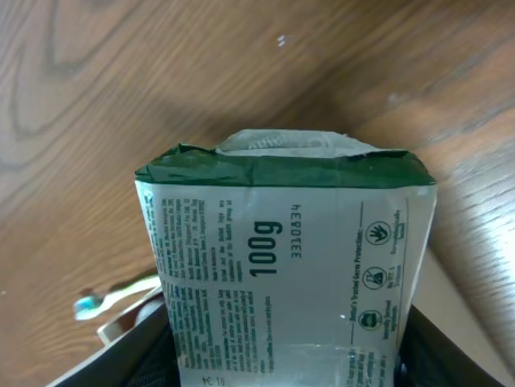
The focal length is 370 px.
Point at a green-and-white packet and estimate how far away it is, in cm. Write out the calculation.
Pixel: (288, 212)
Edge pixels: (156, 264), (418, 266)
Span in pixels = √((418 − 156)² + (266 − 264)²) = 262 px
Physical span ≈ 4.8 cm
Depth = focal length × physical span ÷ span in pixels = 370 × 4.8 ÷ 262 = 6.8 cm
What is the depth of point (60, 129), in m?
0.354
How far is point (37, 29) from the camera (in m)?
0.319
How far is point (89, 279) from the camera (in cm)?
42.5
